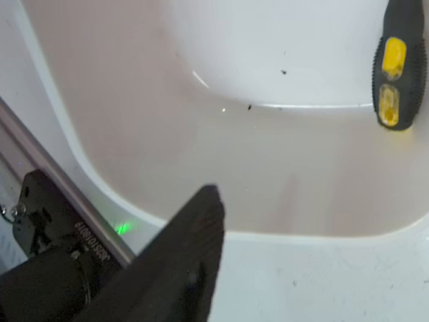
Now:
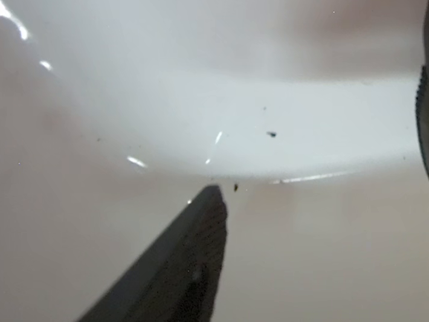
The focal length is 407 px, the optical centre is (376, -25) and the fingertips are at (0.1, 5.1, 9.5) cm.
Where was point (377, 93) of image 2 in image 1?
[353, 61]
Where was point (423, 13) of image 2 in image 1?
[385, 8]
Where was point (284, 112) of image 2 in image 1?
[295, 60]
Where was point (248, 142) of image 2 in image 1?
[267, 77]
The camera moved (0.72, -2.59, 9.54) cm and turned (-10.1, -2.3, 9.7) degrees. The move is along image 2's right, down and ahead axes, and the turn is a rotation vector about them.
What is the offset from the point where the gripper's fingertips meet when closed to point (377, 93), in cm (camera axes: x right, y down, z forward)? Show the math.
Match in image 1: (353, 61)
Lens distortion: small
With the camera's turn undone = (353, 61) rotated by (10.1, 2.3, -9.7) degrees = (378, -11)
Shift in y = -11 - 93 = -104 px
Pixels from centre = -11 - (-25) = 14 px
Depth = (focal length * move down - pixels from centre * move ahead) / shift = (407 * (-2.59) - 14 * 9.54) / (-104) = (-1054.13 - 133.56) / (-104) = -1187.69 / (-104) = 11.4 cm
Right of the camera ≈ 0.0 cm
Down from the camera ≈ 3.1 cm
Offset = (right, down, depth) - fingertips = (0.0, 3.1, 11.4) - (0.1, 5.1, 9.5) = (-0.1, -2.0, 1.9) cm
Between the fingers? no
